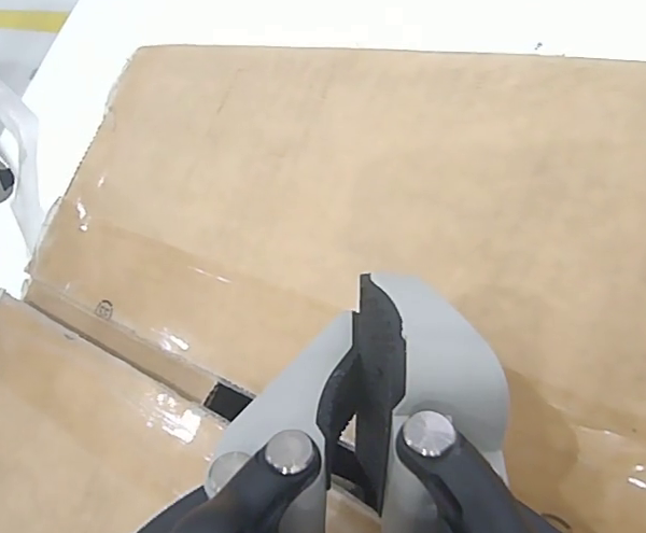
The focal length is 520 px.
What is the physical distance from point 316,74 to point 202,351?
0.342ft

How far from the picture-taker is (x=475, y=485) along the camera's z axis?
0.07 meters

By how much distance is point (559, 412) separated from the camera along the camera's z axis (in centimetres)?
11.4

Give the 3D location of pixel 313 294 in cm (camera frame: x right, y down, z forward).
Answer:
(-0.4, 0.9, 16.1)

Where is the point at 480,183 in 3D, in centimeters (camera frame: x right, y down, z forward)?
(4.3, -2.3, 14.5)

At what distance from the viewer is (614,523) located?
0.329ft

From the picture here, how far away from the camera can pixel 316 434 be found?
0.295 feet

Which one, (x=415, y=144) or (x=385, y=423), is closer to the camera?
(x=385, y=423)

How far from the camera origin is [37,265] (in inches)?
9.26

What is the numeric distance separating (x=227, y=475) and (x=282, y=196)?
11.2 cm

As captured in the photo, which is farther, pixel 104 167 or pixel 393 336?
pixel 104 167

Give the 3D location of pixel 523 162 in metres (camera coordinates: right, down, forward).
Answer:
(0.054, -0.029, 0.141)

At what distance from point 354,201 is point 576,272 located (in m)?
0.07

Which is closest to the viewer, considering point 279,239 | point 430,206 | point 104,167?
point 430,206

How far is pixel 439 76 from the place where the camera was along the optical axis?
0.16 meters

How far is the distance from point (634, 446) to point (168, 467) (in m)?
0.12

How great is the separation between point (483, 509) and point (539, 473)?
0.161 feet

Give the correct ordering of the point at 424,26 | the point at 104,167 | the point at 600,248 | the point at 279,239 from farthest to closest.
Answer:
1. the point at 424,26
2. the point at 104,167
3. the point at 279,239
4. the point at 600,248

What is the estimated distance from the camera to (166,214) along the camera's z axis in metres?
0.20

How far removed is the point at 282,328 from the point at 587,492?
96 millimetres

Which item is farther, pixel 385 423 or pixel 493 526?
pixel 385 423

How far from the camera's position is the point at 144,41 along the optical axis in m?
0.59

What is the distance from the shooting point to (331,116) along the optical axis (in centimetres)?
18.0
